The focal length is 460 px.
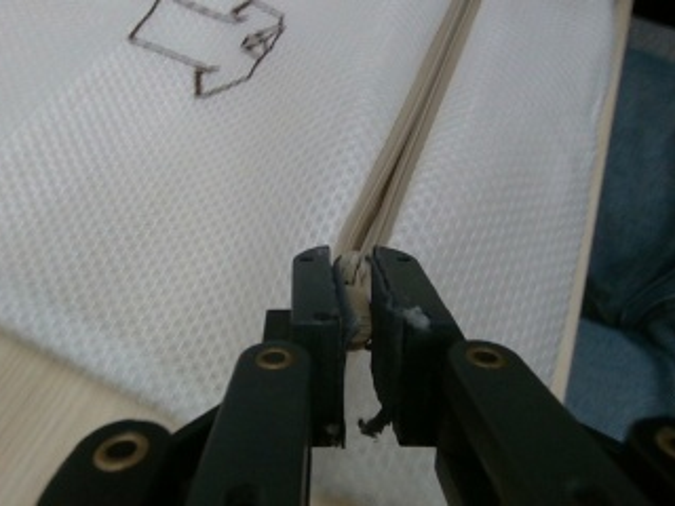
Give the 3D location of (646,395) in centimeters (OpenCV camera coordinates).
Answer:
(14.3, 6.6, 21.9)

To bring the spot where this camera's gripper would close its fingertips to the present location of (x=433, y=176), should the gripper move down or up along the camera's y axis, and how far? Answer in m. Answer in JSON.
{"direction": "up", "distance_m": 0.035}

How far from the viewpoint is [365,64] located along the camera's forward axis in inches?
7.98

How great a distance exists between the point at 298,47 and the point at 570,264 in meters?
0.144

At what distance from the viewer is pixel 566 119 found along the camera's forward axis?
0.199m

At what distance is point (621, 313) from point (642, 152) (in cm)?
9.9

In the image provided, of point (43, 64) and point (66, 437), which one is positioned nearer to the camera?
point (66, 437)

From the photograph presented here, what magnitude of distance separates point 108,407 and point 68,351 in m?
0.022

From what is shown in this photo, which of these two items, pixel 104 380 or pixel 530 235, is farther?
pixel 530 235

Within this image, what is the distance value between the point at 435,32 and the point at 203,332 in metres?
0.176

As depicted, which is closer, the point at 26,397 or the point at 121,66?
the point at 26,397

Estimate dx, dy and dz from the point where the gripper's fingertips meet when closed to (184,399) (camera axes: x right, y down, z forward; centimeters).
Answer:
(-4.7, 3.5, 1.2)

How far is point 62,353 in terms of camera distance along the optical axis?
0.130 metres

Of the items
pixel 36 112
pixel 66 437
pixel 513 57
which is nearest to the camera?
pixel 66 437

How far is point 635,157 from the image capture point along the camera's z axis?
0.943 feet

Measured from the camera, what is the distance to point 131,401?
12.7 centimetres

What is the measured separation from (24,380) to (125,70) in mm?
127

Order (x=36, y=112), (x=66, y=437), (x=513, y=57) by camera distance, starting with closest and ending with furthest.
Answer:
1. (x=66, y=437)
2. (x=36, y=112)
3. (x=513, y=57)

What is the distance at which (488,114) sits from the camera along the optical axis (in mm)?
196

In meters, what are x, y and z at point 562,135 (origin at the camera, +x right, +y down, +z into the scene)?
(0.093, -0.049, 0.195)

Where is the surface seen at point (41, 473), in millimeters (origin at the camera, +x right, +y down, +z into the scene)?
(-79, 58, 116)

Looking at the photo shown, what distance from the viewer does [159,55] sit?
0.625ft

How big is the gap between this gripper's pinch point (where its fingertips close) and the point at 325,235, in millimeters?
47

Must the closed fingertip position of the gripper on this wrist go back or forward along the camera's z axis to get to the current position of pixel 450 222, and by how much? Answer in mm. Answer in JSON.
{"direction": "forward", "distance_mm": 53}

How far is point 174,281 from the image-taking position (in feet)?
0.477

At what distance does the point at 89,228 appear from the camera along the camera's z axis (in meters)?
0.150

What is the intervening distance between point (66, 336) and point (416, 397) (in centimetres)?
11.0
